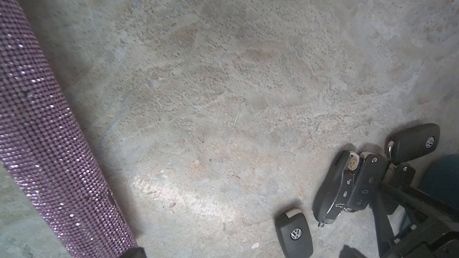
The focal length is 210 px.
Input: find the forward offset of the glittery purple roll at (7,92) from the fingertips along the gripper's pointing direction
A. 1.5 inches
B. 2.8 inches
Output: A.
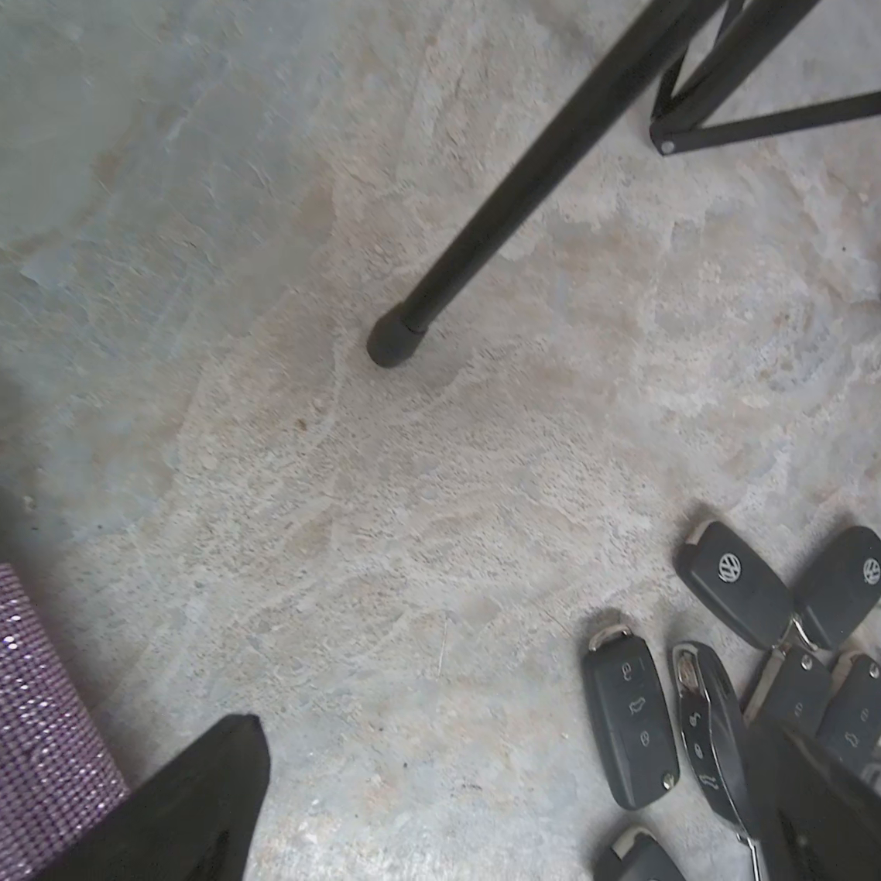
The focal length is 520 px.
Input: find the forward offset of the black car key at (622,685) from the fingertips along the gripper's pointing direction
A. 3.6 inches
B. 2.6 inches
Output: A.
